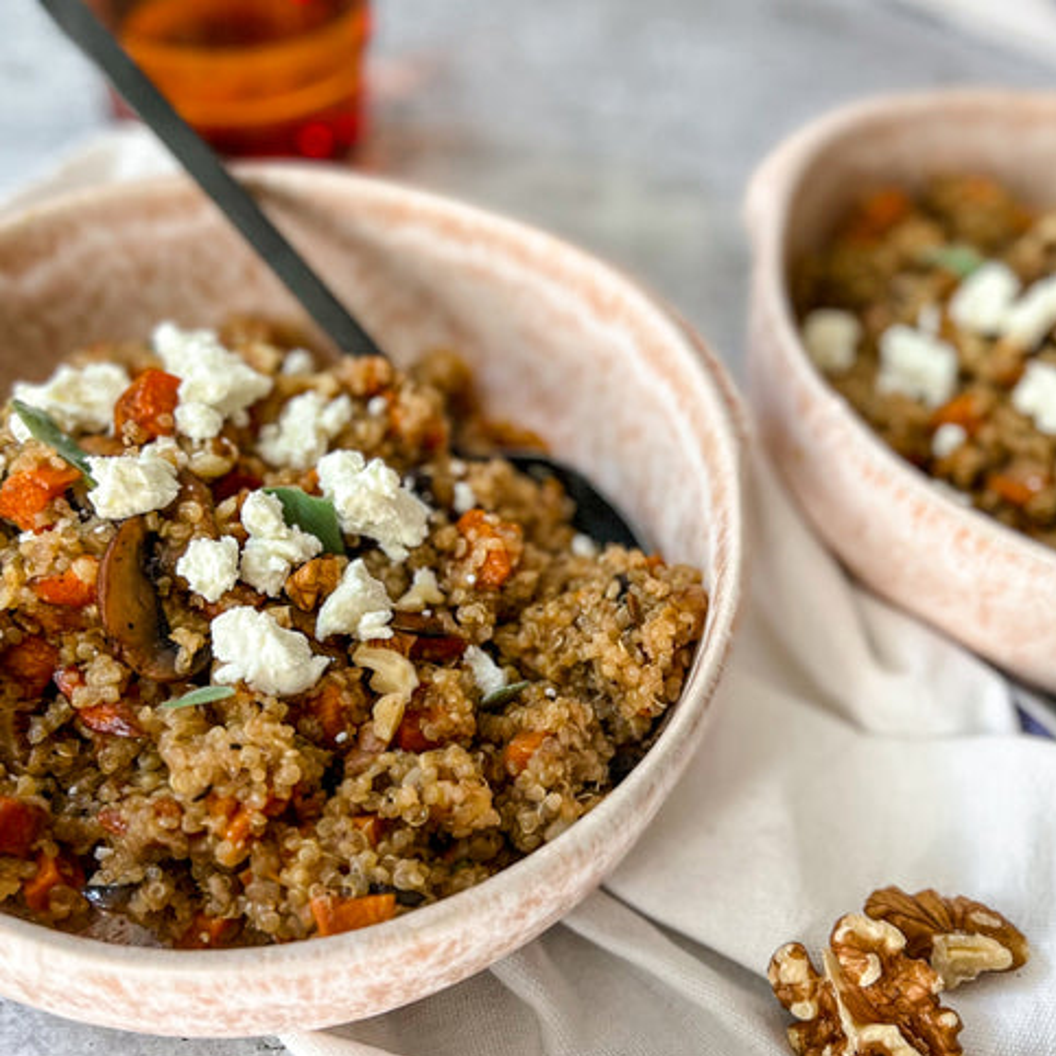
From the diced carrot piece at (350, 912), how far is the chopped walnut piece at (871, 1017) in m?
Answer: ~0.082 m
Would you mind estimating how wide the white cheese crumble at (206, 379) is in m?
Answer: ~0.019 m
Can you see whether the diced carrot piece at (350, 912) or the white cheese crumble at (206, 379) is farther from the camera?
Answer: the white cheese crumble
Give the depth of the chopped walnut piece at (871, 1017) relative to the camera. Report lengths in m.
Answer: ~0.300 m
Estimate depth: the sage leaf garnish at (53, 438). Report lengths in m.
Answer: ~0.313 m
